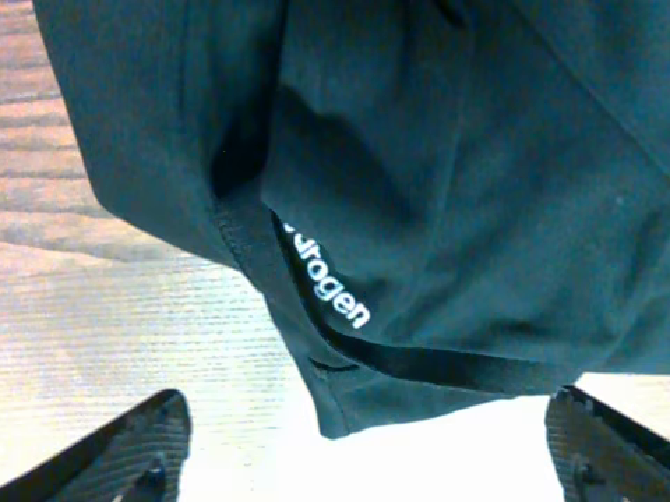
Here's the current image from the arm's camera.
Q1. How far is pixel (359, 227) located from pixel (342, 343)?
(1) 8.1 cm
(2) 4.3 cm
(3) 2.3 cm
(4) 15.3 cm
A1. (2) 4.3 cm

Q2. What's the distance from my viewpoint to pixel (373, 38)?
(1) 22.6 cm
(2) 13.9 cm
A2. (2) 13.9 cm

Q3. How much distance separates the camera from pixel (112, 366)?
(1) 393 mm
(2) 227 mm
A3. (2) 227 mm

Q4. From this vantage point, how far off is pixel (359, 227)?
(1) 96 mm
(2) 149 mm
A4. (2) 149 mm

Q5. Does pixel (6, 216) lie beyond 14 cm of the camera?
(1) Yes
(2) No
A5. (1) Yes

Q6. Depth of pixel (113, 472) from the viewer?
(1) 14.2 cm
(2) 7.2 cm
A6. (2) 7.2 cm

